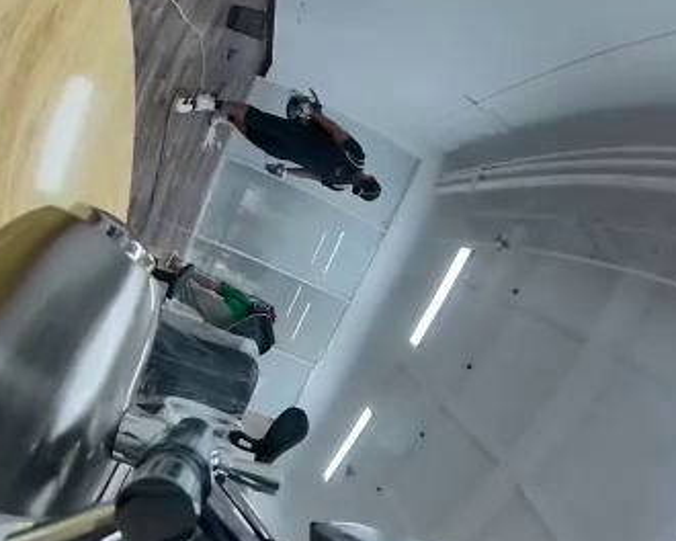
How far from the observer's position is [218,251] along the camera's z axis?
3.927m

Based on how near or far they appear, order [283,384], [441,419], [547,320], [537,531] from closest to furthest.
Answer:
1. [537,531]
2. [547,320]
3. [441,419]
4. [283,384]

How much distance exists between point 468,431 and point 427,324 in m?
1.302

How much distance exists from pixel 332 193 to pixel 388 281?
1.420m

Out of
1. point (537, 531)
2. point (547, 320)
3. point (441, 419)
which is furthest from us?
point (441, 419)

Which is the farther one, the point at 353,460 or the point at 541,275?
the point at 353,460

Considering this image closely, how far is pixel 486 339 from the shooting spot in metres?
3.693

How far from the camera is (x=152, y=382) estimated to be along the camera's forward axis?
775 mm

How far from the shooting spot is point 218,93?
266.0cm

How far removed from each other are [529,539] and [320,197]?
4336 mm

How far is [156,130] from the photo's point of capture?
68.14 inches

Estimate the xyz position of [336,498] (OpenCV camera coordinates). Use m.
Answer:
(0.140, 3.557, 4.037)

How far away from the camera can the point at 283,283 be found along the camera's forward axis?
164.69 inches

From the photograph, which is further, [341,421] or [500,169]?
[341,421]

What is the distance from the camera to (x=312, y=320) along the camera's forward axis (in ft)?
14.188

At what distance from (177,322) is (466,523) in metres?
3.359

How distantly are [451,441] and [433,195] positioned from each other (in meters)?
3.285

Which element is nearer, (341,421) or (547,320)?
(547,320)

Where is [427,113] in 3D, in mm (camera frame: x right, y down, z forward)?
(1076, -1876, 3783)

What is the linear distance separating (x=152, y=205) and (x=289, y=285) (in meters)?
2.307

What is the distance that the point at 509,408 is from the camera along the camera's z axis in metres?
2.924

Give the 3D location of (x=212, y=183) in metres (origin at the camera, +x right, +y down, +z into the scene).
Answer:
(-1.525, -1.168, 3.814)

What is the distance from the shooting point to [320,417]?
4464 mm
